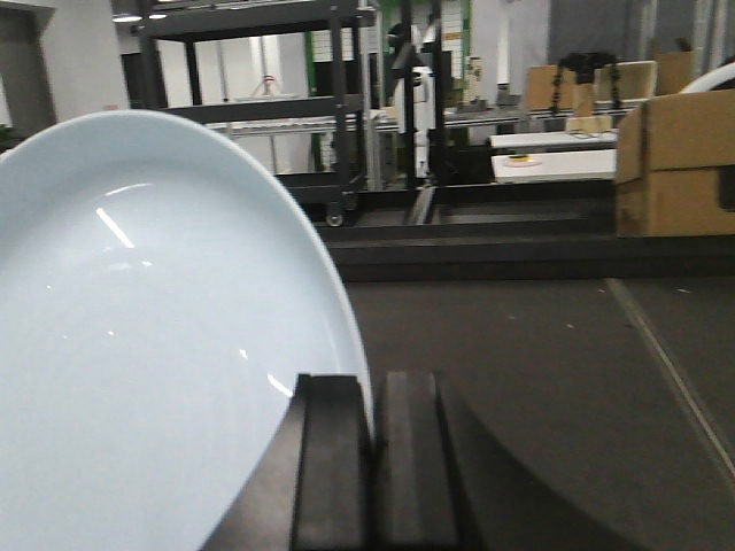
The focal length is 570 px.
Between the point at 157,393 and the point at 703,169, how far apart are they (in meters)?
1.02

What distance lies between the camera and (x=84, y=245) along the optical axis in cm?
18.7

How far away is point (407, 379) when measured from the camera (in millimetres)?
103

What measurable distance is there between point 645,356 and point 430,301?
1.206ft

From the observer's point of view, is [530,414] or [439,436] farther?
[530,414]

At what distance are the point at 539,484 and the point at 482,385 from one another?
72.7 centimetres

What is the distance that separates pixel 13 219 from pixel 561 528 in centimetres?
18.8

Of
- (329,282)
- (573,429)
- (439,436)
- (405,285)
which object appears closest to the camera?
(439,436)

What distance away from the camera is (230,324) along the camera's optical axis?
0.563 ft

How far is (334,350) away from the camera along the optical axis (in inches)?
6.26

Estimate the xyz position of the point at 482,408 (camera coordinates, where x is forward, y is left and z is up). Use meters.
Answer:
(0.725, -0.147, -0.193)

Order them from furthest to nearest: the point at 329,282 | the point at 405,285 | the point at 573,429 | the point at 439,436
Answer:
the point at 405,285, the point at 573,429, the point at 329,282, the point at 439,436

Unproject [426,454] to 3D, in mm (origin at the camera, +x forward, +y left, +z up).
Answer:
(85, -9, -29)

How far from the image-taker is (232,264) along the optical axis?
17.5 centimetres

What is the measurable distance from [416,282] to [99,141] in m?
0.96

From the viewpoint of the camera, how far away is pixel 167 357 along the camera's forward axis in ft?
0.57

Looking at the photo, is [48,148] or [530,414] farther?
[530,414]

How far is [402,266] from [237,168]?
965 millimetres

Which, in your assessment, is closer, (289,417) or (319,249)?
(289,417)

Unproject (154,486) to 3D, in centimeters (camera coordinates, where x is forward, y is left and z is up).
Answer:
(16.4, 6.1, -6.6)

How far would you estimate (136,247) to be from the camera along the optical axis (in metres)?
0.18

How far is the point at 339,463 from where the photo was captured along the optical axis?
0.08 meters

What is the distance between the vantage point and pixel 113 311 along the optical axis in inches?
7.06
